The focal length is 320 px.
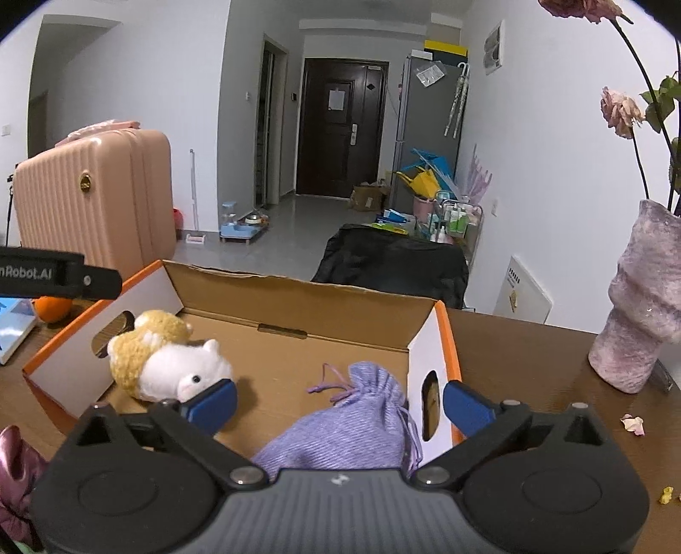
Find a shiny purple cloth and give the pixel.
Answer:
(15, 465)

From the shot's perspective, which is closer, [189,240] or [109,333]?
[109,333]

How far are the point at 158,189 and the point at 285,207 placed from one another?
11.986 feet

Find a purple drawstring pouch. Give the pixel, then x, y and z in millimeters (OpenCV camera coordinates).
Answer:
(353, 422), at (8, 75, 198)

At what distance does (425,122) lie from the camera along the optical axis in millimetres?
2304

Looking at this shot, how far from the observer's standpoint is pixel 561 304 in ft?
2.63

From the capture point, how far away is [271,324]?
1.159 feet

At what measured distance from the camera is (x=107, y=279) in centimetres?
14.9

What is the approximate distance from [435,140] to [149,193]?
8.600 feet

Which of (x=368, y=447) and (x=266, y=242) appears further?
(x=266, y=242)

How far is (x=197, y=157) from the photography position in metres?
2.27

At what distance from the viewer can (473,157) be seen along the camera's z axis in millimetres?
1906

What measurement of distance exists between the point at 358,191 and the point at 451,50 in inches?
85.33

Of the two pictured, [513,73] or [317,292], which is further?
[513,73]

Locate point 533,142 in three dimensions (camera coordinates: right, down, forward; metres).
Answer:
(0.797, -0.685, 1.010)

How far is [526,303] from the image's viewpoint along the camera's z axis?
1010mm

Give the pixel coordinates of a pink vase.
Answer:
(639,307)

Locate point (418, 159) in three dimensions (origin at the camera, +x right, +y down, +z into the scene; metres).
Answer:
(0.649, -1.249, 2.411)

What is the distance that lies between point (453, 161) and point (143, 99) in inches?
113.49

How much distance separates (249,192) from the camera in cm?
309.1
